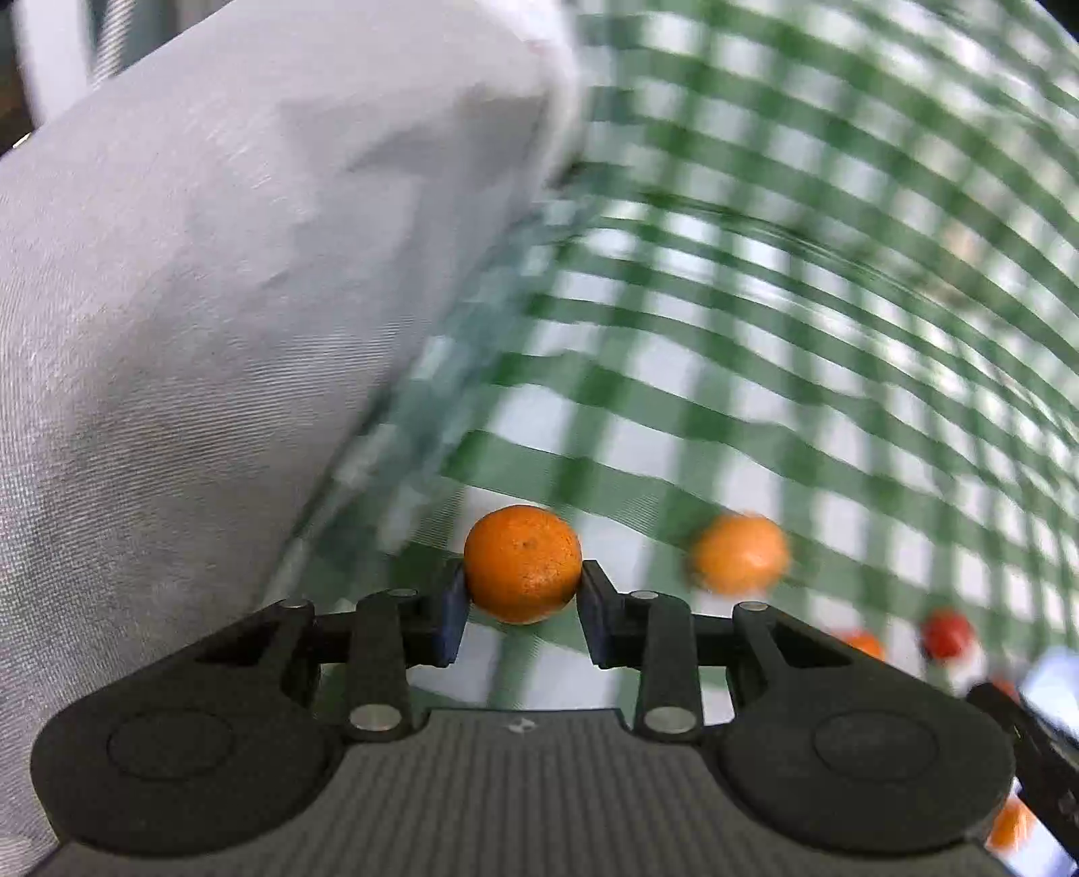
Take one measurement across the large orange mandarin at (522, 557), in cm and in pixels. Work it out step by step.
True span ~ 3.5 cm
Edges: (522, 505), (522, 623)
Span in the image = 623 - 505 = 118 px
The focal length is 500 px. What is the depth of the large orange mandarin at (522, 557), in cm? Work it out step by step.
Depth = focal length * true span / span in the image = 500 * 3.5 / 118 = 14.8 cm
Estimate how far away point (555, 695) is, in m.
0.183
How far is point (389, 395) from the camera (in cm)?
19.3
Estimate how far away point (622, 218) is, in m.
0.367
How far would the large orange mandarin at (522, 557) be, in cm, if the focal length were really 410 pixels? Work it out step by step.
Depth = focal length * true span / span in the image = 410 * 3.5 / 118 = 12.2 cm
